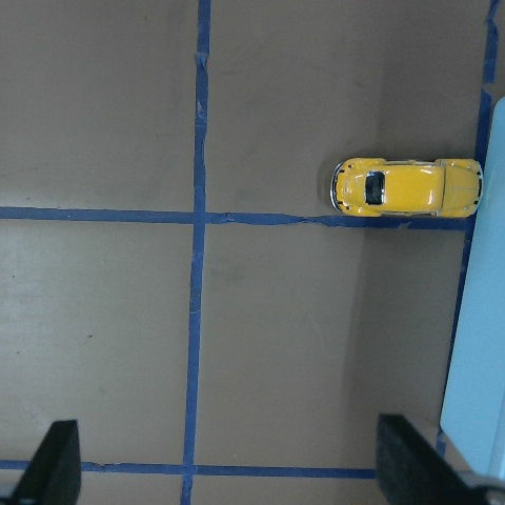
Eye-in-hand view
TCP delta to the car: 0.132 m right, 0.089 m up, 0.238 m forward.
